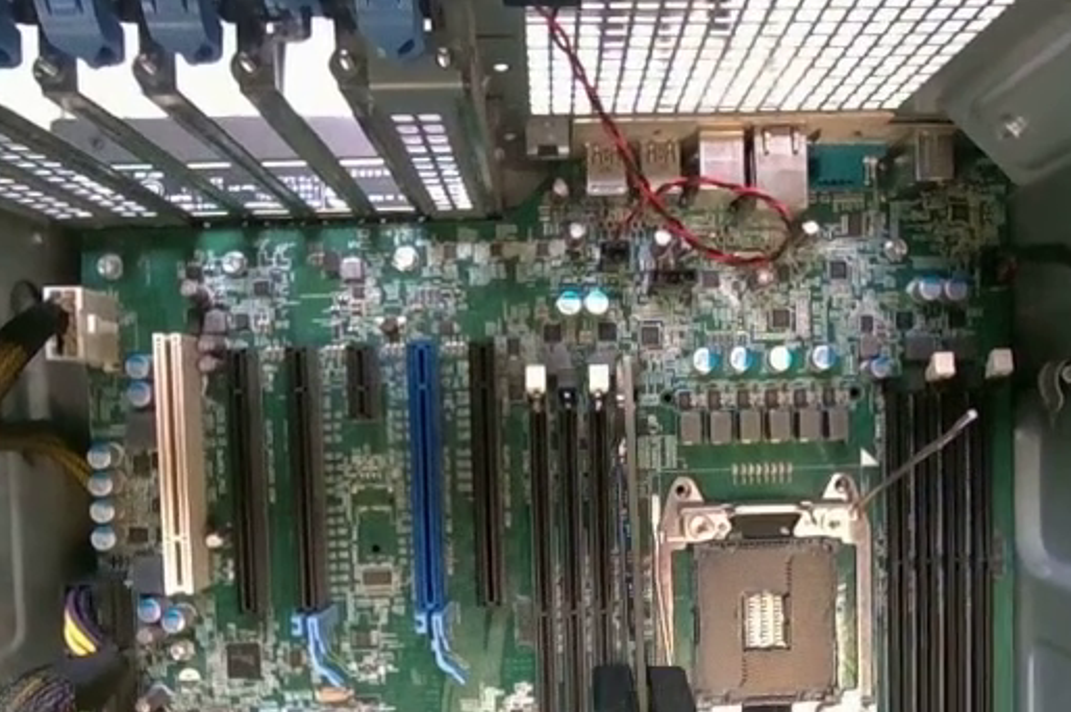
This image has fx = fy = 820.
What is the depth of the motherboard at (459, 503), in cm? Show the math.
Real size ≈ 31.7 cm
Edge pixels: (93, 544), (1008, 444)
Size in pixels = √((1008 - 93)² + (544 - 444)²) = 920 px
Distance from the camera = focal length × real size / size in pixels = 820 × 31.7 / 920 = 28.3 cm
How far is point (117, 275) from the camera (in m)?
0.277
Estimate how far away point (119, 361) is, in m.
0.278
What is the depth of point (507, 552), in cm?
28.6
